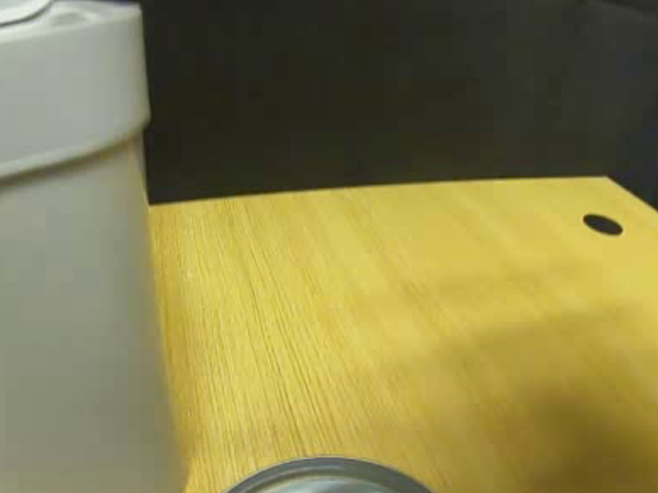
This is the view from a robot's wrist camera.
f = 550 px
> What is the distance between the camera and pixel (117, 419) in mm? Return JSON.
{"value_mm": 239}
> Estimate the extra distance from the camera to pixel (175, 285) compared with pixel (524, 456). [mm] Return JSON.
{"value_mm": 161}
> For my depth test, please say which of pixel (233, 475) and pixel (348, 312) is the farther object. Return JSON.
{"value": "pixel (348, 312)"}
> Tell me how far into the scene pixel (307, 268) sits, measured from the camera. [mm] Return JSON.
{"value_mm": 541}
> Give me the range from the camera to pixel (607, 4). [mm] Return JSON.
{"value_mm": 565}
